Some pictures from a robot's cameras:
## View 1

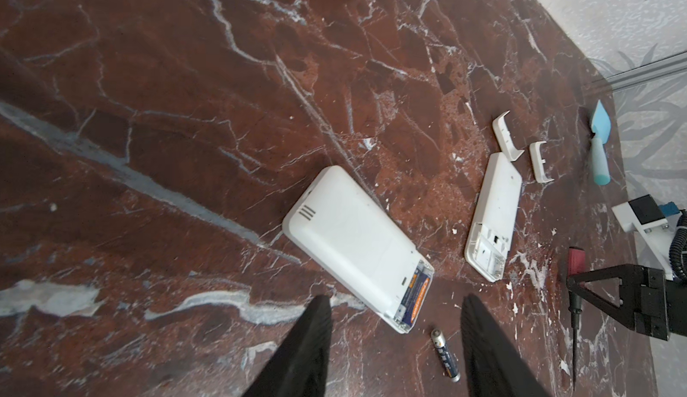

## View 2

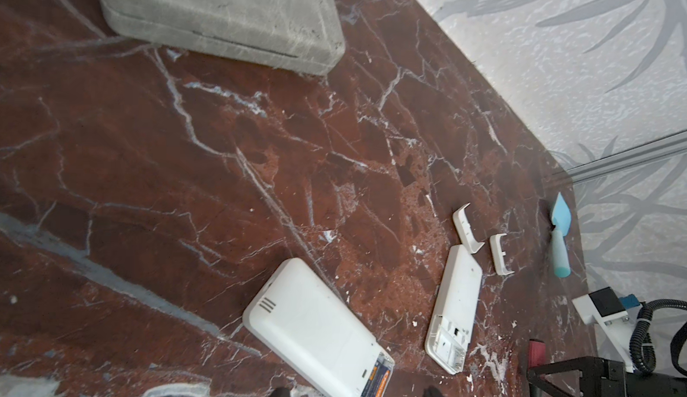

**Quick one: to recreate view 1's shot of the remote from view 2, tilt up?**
no

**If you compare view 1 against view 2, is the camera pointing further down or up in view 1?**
down

